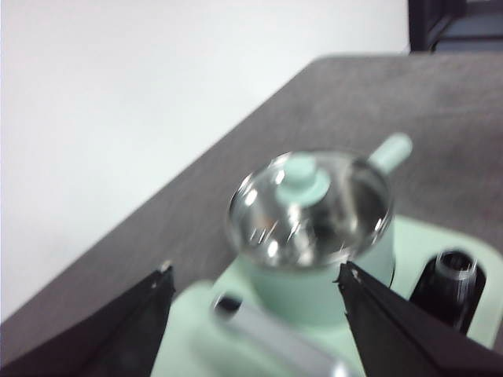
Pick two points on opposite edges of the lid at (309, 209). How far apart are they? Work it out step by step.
Actual size ≈ 15.3 cm
Edges: (228, 213), (390, 206)
Size in pixels = √((390 − 228)² + (213 − 206)²) = 162 px
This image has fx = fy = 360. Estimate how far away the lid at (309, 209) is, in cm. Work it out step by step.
Depth = focal length × actual size ÷ size in pixels = 360 × 15.3 ÷ 162 = 34.0 cm
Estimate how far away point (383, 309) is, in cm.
8.7
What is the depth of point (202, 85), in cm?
73.6
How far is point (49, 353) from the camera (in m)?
0.073
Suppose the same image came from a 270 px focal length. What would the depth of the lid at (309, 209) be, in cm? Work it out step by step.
Depth = focal length × actual size ÷ size in pixels = 270 × 15.3 ÷ 162 = 25.5 cm
